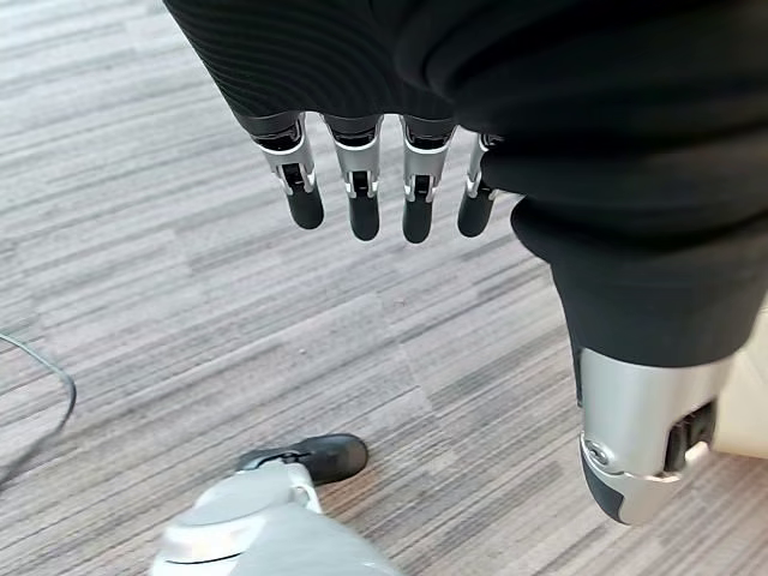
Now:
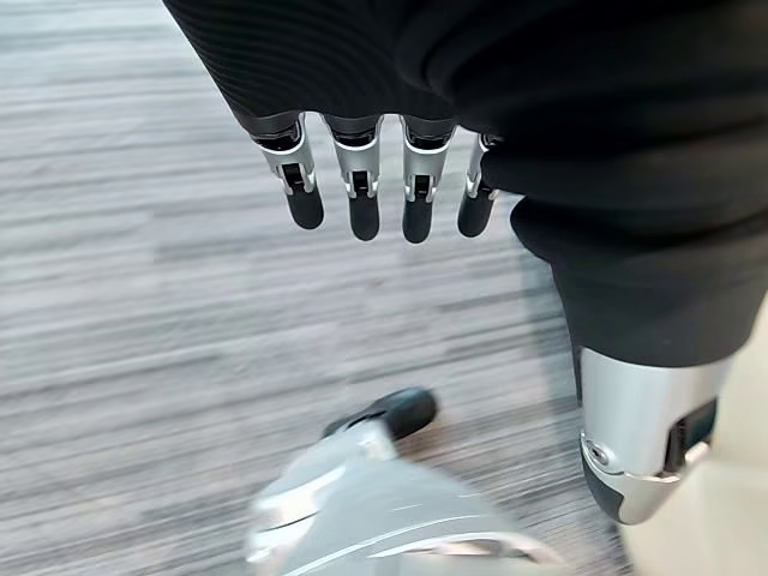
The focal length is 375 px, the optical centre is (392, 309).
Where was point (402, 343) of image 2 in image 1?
[440, 296]
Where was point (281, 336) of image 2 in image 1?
[330, 315]
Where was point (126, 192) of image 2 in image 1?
[146, 214]
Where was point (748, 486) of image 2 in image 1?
out of view
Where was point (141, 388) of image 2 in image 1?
[213, 392]
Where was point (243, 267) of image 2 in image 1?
[277, 259]
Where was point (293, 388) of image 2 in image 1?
[354, 358]
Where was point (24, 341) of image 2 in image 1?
[86, 376]
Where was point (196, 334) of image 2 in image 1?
[251, 330]
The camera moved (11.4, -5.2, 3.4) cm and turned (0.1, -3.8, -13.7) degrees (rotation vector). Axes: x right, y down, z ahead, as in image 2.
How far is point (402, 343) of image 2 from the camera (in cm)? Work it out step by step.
In image 1: (440, 296)
Lens distortion: small
Corrected for the turn = (440, 296) rotated by (-0.1, 3.8, 13.7) degrees = (467, 311)
Parallax in x = 467 - 402 = 65 px
Pixels from centre = 467 - 392 = 75 px
Depth = (focal length * move right - pixels from centre * move ahead) / parallax = (375 * 11.4 - 75 * 3.4) / 65 = (4275 - 255) / 65 = 4020 / 65 = 61.8 cm
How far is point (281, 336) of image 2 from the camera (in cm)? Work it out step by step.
In image 1: (330, 315)
Lens distortion: small
Corrected for the turn = (330, 315) rotated by (-0.1, 3.8, 13.7) degrees = (355, 304)
Parallax in x = 355 - 281 = 74 px
Pixels from centre = 355 - 392 = -37 px
Depth = (focal length * move right - pixels from centre * move ahead) / parallax = (375 * 11.4 - (-37) * 3.4) / 74 = (4275 - (-125.8)) / 74 = 4400.8 / 74 = 59.5 cm
